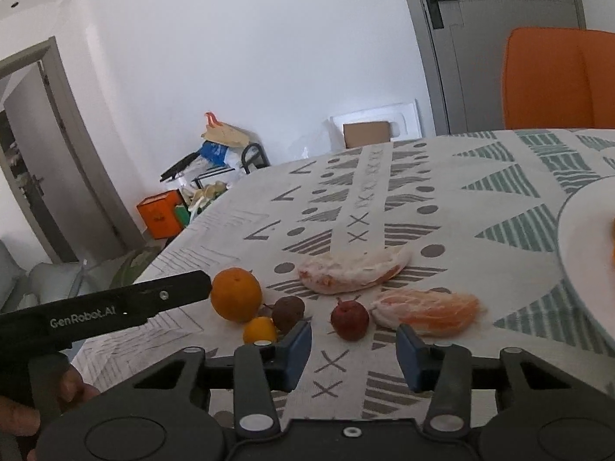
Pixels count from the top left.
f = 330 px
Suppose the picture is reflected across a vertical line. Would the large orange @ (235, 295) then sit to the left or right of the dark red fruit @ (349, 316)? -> right
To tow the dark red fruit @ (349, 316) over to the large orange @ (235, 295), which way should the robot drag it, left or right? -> left
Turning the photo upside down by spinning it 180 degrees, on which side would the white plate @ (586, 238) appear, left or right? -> left
